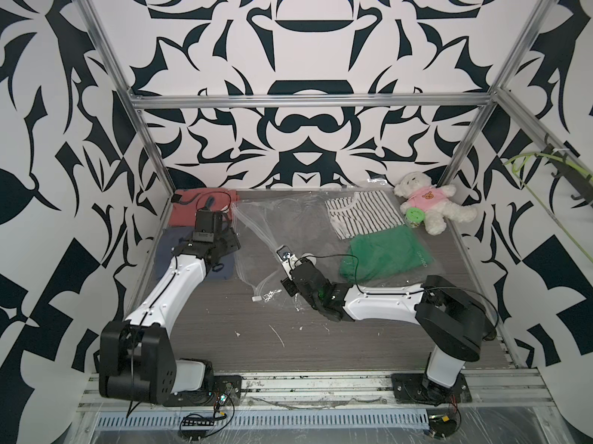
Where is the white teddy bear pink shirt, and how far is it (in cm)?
(420, 192), 111.7 cm
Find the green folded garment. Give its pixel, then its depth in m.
(397, 251), 1.007 m
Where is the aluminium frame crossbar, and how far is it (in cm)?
(478, 98), 93.7 cm
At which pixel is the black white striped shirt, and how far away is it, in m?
(361, 213), 1.128 m
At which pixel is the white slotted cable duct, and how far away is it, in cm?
(377, 418), 71.9 cm
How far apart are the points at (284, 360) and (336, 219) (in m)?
0.539
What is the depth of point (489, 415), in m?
0.720
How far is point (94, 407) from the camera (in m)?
0.733
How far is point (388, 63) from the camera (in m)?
0.863
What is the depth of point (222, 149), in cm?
110.9
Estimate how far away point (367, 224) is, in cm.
109.5
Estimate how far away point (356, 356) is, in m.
0.813
